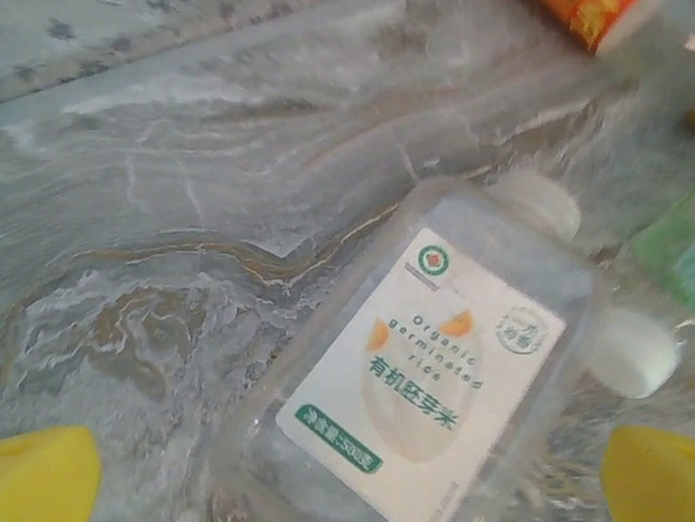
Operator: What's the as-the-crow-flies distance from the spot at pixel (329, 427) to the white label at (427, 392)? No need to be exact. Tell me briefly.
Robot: Looks like 3 cm.
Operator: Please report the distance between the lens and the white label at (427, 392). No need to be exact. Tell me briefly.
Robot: About 17 cm.
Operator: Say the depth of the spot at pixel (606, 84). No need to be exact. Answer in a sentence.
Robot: The camera is 29 cm from the spot at pixel (606, 84).
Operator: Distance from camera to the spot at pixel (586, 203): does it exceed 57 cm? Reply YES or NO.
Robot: NO
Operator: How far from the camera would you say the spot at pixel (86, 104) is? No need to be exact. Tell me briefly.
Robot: Around 27 cm.
